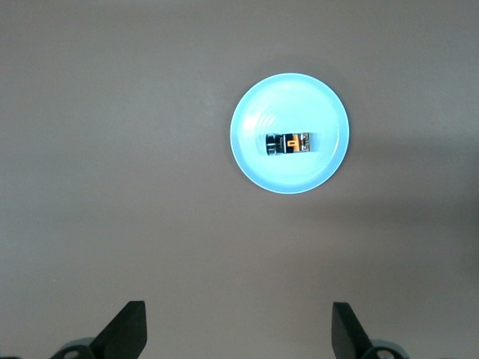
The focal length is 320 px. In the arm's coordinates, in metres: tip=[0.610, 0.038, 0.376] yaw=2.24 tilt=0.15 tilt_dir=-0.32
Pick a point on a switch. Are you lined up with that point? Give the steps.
Switch: pixel (291, 145)
Going straight down, the gripper lands at: (281, 198)
Error right in the picture ≈ 0.018 m
Error up in the picture ≈ 0.088 m
Picture right, in the arm's axes = (cos(yaw), sin(yaw)) = (cos(2.24), sin(2.24)) = (-0.620, 0.784)
Picture up, in the arm's axes = (-sin(yaw), cos(yaw)) = (-0.784, -0.620)
Move = error right × picture right + error up × picture up = 0.018 × (-0.620, 0.784) + 0.088 × (-0.784, -0.620) = (-0.080, -0.040) m
Goal = tip + move = (0.610, 0.038) + (-0.080, -0.040) = (0.530, -0.002) m
Distance to move = √((-0.080)² + (-0.040)²) = 0.089 m
Lined up (within 0.02 m)? 0.089 ≥ 0.02, so no
